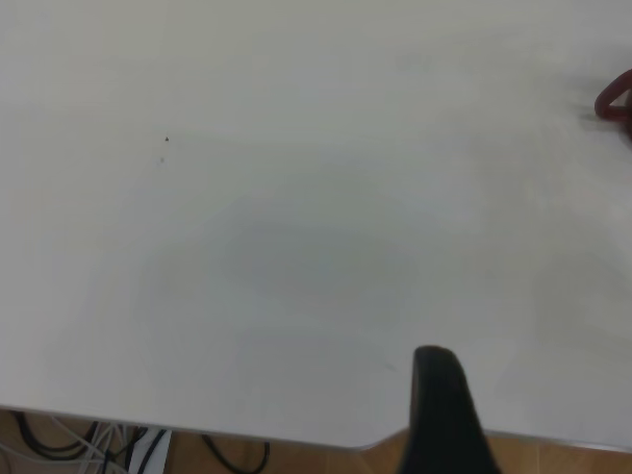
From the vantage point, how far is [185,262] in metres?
0.518

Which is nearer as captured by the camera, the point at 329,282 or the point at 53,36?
the point at 329,282

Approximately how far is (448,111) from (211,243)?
0.252 m

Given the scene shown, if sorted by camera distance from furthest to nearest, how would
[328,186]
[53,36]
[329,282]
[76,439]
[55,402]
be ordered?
[76,439], [53,36], [328,186], [329,282], [55,402]

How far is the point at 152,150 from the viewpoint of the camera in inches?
22.18

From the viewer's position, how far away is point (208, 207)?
54.1 centimetres

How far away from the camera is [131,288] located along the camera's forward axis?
507 mm

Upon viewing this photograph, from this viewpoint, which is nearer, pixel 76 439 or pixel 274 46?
pixel 274 46

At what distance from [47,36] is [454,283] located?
1.445 feet

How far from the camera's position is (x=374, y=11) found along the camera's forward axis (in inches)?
25.50

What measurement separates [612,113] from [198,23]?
39.6 cm

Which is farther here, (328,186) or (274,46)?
(274,46)

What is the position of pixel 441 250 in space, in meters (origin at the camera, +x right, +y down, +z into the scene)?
(0.106, 0.011, 0.533)

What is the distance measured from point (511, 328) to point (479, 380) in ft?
0.170

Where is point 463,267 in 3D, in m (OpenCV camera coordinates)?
(0.123, 0.025, 0.527)

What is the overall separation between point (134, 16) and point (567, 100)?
16.68 inches

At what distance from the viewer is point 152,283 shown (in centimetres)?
50.9

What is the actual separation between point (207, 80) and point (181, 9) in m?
0.091

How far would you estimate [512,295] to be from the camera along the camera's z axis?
51.8 centimetres

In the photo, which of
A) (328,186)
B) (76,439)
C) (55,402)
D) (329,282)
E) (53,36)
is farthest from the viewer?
(76,439)

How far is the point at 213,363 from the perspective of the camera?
0.483 metres

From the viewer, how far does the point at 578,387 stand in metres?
0.487

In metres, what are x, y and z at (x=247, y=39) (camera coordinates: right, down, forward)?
(-0.066, -0.192, 0.624)
